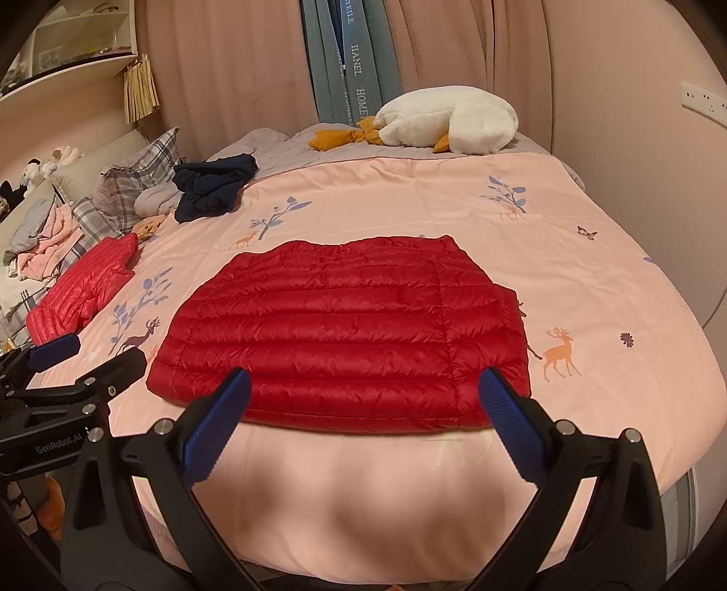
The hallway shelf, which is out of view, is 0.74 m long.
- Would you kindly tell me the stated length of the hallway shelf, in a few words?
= 0.74 m
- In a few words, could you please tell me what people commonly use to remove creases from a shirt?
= An iron or a steamer
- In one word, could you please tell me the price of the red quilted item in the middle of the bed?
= Unknown
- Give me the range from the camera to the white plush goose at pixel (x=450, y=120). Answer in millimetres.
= 687
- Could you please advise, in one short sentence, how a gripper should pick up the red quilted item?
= Pinch a fold near its edge gently and lift slowly so that the thin fabric doesn't snag or tear.
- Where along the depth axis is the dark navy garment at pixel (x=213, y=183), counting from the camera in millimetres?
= 741
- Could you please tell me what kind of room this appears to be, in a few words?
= A bedroom
